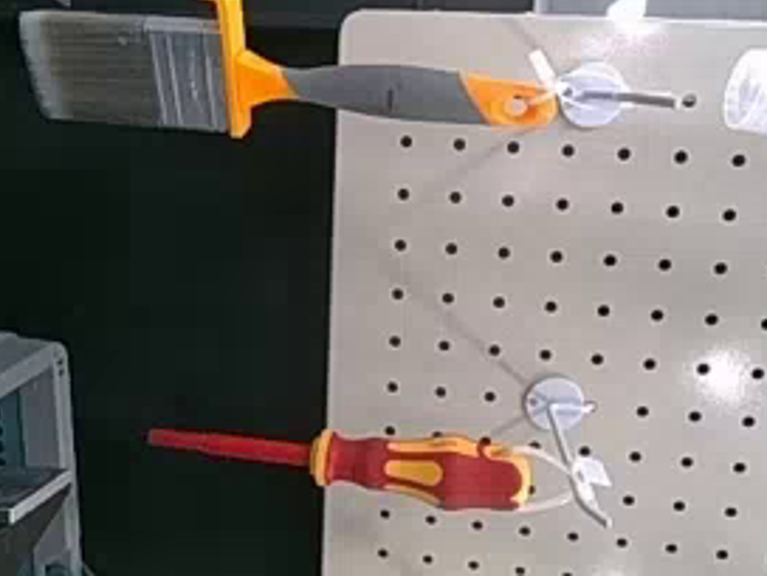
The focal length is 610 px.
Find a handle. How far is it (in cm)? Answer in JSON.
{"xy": [461, 472], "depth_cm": 27.5}
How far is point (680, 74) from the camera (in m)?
0.313
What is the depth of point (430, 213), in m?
0.344
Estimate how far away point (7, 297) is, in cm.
40.9
